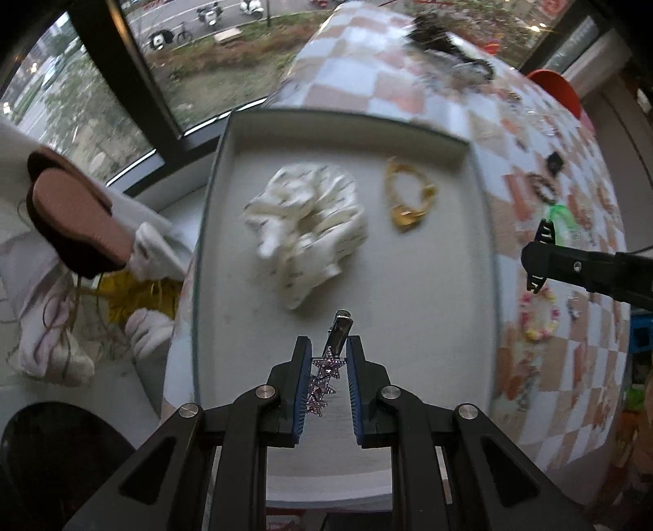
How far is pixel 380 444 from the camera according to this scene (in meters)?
0.07

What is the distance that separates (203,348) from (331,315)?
90 mm

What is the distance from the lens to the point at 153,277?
534 mm

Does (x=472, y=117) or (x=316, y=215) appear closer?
(x=316, y=215)

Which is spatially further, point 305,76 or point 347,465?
point 305,76

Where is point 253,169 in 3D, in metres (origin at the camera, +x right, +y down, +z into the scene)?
(-0.062, -0.088, 0.184)

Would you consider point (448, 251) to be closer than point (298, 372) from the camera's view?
No

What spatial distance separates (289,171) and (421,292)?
0.13 m

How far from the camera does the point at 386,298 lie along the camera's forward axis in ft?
0.59

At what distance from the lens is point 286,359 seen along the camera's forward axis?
16.6cm

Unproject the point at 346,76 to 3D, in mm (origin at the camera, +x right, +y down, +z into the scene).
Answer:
(19, -228, 217)

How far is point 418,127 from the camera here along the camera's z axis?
17.5cm

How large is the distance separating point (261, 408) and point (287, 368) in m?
0.03

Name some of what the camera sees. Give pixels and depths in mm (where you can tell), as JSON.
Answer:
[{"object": "pink star hair clip", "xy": [326, 372], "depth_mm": 125}, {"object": "yellow cord bracelet", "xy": [408, 195]}, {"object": "grey tray", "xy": [469, 253], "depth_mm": 196}, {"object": "brown stool", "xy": [78, 216]}, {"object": "white spotted scrunchie", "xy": [309, 225], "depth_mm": 146}]

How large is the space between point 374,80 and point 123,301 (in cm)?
82.7

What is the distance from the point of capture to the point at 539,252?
107 millimetres

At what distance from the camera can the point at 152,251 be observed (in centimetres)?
49.1

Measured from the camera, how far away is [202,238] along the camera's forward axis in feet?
0.47
